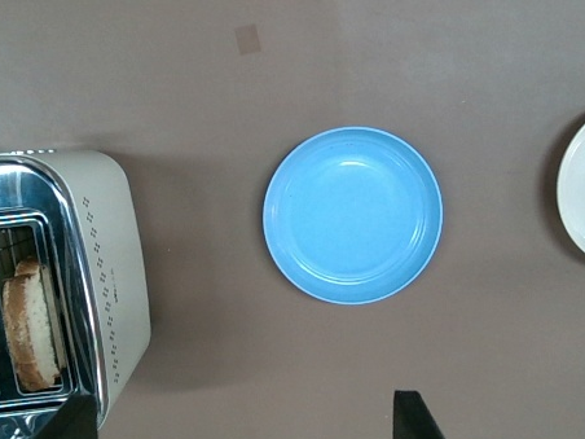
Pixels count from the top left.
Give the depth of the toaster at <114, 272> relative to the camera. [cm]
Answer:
around 46cm
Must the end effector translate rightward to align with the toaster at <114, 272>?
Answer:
no
